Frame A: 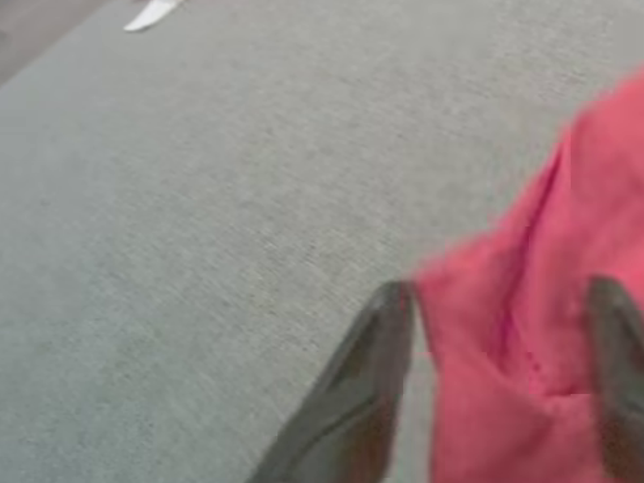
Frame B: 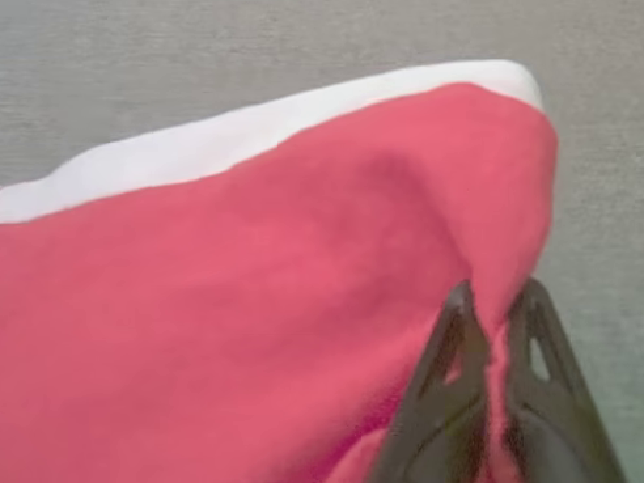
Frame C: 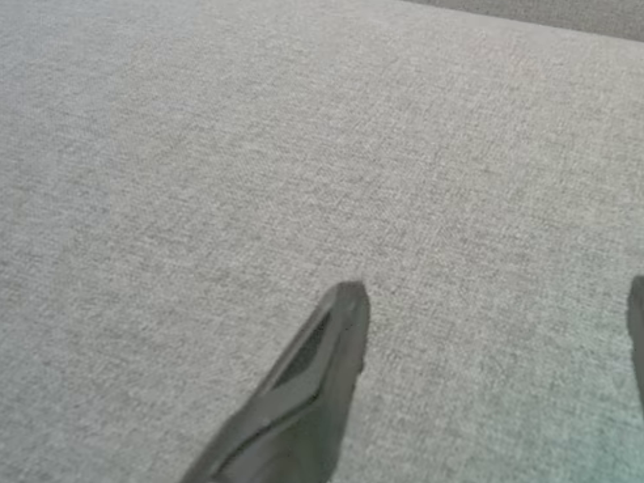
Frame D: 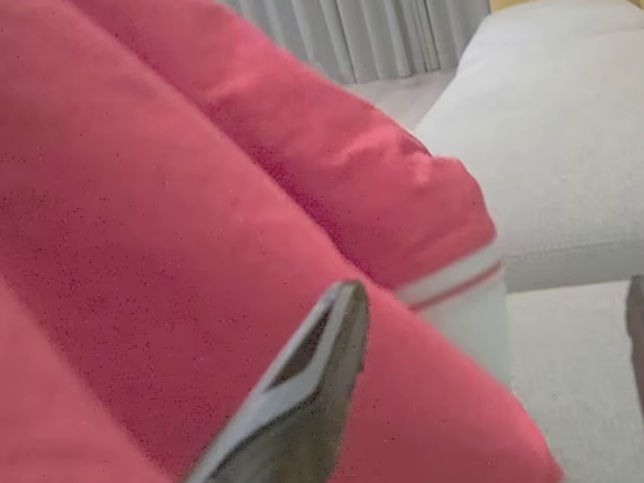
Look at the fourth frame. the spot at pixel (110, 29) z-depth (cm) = 23.2
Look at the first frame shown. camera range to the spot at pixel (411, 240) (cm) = 21.3
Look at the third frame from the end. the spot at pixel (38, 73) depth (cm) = 26.4
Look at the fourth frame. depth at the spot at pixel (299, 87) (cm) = 24.8
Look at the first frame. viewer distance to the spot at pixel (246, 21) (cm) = 36.9
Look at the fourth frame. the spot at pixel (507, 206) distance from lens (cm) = 62.7
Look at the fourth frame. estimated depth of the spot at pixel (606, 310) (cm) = 37.3
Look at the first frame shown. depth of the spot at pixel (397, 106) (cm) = 26.0
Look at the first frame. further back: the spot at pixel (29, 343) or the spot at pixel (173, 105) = spot at pixel (173, 105)
